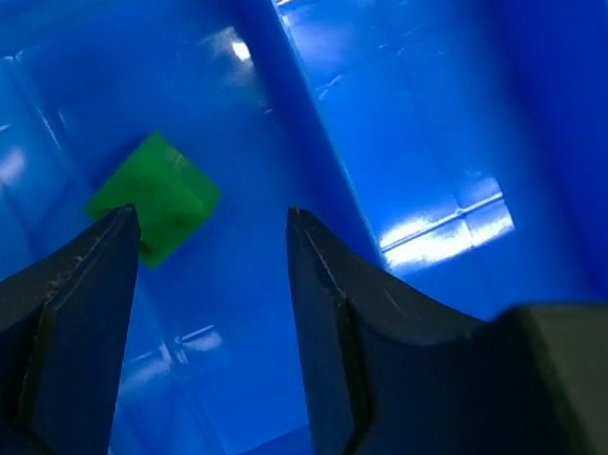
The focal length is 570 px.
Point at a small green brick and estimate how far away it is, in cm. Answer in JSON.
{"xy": [175, 197], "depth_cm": 17.6}
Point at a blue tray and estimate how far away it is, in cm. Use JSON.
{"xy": [405, 19], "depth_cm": 20.0}
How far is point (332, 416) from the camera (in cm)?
8.5
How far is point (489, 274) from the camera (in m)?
0.218
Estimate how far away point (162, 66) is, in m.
0.198
